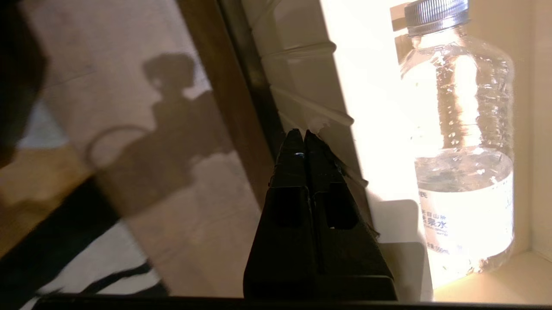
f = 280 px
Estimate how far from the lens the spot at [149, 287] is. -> The depth is 55.7 centimeters.
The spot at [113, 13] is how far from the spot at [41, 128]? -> Approximately 21.4 centimeters.
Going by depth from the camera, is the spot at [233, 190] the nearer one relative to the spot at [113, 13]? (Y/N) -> N
